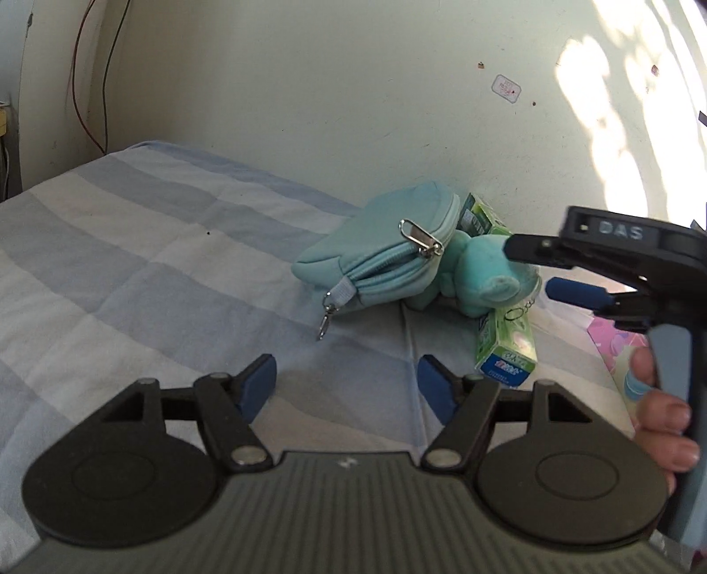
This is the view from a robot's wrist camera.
3D dist the surface at x=279, y=345 to the surface at x=434, y=73 ... 33 cm
the surface at x=279, y=345 vs the surface at x=597, y=225 farther ... The surface at x=279, y=345
camera-nearest of the surface at x=277, y=384 and the surface at x=434, y=73 ... The surface at x=277, y=384
the surface at x=530, y=100 z-depth ... 30 cm
the surface at x=277, y=384 ↔ the surface at x=409, y=340 distance ... 10 cm
depth at the surface at x=409, y=340 ... 23 cm
